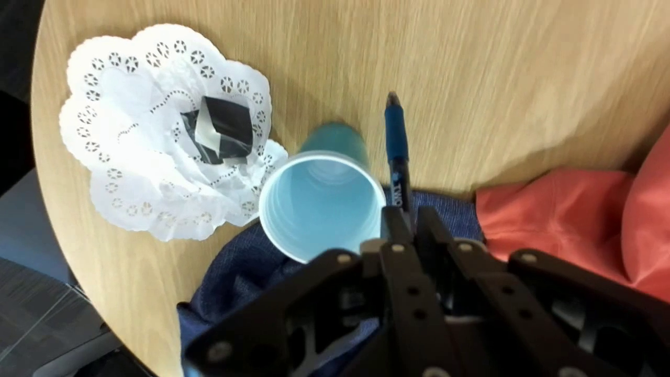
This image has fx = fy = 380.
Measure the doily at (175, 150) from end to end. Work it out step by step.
True size: about 20.5 cm
Endpoints: (143, 30), (200, 240)
Size in the image = sqrt((200 - 143)^2 + (240 - 30)^2) = 218 px
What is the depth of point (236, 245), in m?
0.403
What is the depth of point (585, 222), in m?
0.378
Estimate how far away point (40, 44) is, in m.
0.354
